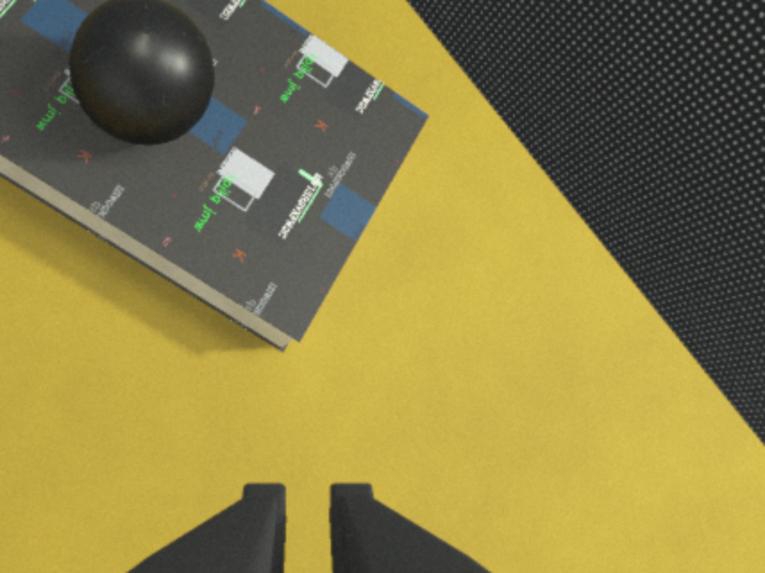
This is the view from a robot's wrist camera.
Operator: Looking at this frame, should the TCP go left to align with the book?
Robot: yes
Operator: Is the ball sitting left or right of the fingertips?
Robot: left
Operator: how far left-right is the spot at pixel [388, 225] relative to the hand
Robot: right: 4.3 centimeters
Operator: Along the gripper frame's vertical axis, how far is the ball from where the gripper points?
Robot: up: 7.9 centimeters
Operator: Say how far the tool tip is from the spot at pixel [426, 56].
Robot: around 32.5 centimeters
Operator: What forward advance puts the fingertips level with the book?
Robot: around 19.4 centimeters
